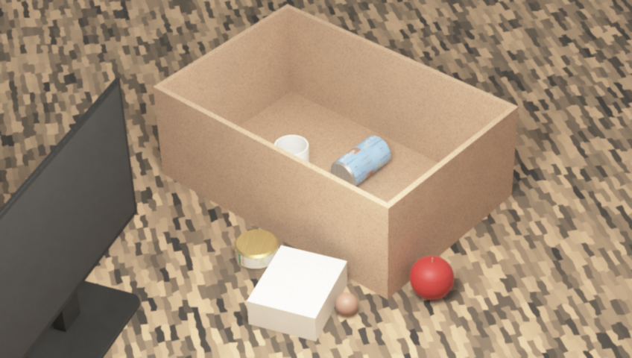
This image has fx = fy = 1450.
The distance from the ball at pixel (346, 303) to the box at pixel (297, 293) is 9 cm.
Along the camera's viewing axis, pixel (370, 103) is 308 cm out.
Looking through the camera, the monitor at pixel (68, 242) is about 256 cm away.
Between the box at pixel (297, 293) and pixel (361, 94), the one closer to the camera is the box at pixel (297, 293).
Looking through the camera, the can at pixel (256, 248) is about 278 cm away.
The distance separating pixel (384, 286) and the monitor at pixel (68, 242) is roughly 58 cm.
Between pixel (176, 8) and the can at pixel (256, 248), the distance is 96 cm.
The actual distance between pixel (32, 143) and pixel (256, 244) is close to 63 cm.
